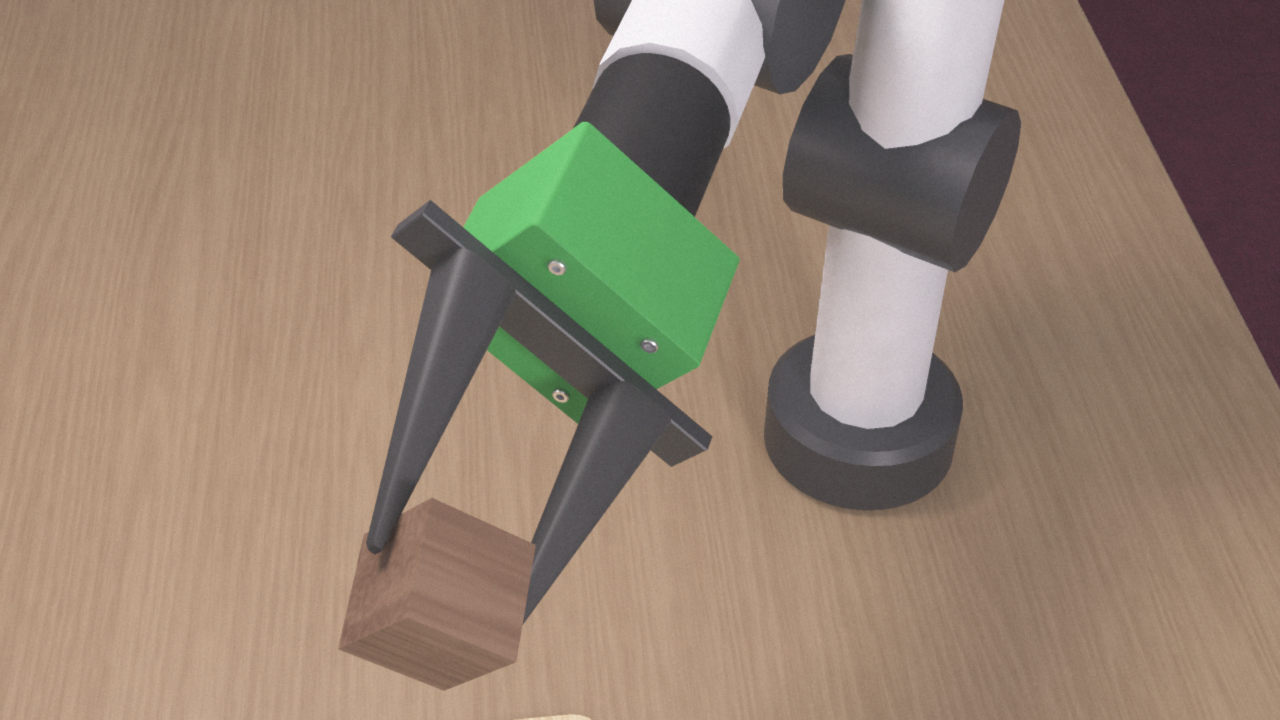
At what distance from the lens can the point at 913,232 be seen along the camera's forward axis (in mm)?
612

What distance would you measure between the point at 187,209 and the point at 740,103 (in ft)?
1.32

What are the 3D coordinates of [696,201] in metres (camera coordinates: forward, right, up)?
(0.506, 0.017, 0.047)

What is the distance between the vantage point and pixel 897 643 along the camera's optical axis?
26.18 inches

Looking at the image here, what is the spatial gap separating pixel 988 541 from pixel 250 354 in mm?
333

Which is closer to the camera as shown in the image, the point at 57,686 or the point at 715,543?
the point at 57,686

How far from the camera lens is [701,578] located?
0.69m

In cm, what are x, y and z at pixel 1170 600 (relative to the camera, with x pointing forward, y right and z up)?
(68.3, 21.0, -9.5)

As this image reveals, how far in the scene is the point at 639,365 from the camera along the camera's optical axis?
1.557 ft

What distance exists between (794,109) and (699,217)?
10.5 centimetres

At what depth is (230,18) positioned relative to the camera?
3.171 ft

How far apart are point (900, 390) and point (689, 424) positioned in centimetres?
22.2

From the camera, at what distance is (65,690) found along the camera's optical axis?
0.64m

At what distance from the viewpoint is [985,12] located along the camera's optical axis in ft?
1.89

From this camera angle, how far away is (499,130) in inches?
35.29

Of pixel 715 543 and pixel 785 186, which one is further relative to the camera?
pixel 715 543

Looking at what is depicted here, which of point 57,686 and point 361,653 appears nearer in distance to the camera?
point 361,653

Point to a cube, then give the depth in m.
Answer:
(439, 597), 0.398 m
